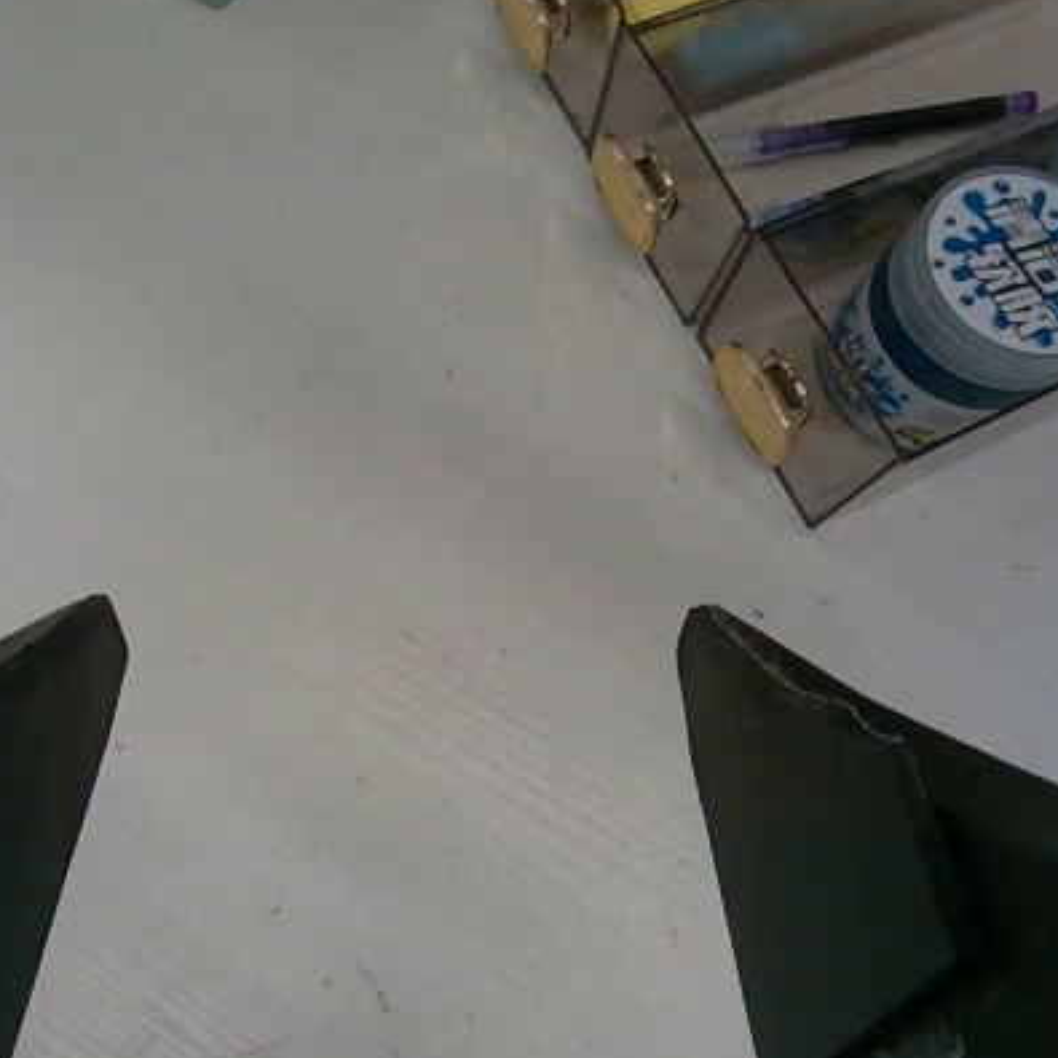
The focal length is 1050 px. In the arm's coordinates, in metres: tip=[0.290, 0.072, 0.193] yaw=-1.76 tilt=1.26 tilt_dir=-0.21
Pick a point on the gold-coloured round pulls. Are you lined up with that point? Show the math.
Gold-coloured round pulls: at (633, 188)
Spot straight below the gripper: (390, 778)
Error right in the image ≈ 0.071 m
Error up in the image ≈ 0.176 m
Image right, in the arm's axes = (cos(yaw), sin(yaw)) = (cos(-1.76), sin(-1.76)) = (-0.188, -0.982)
Image up, in the arm's axes = (-sin(yaw), cos(yaw)) = (0.982, -0.188)
Move = error right * image right + error up * image up = 0.071 * (-0.188, -0.982) + 0.176 * (0.982, -0.188) = (0.159, -0.103) m
New position = tip + move = (0.290, 0.072) + (0.159, -0.103) = (0.449, -0.031) m
Length of the move = sqrt(0.159^2 + (-0.103)^2) = 0.189 m
Lined up (within 0.02 m)? 0.189 >= 0.02, so no
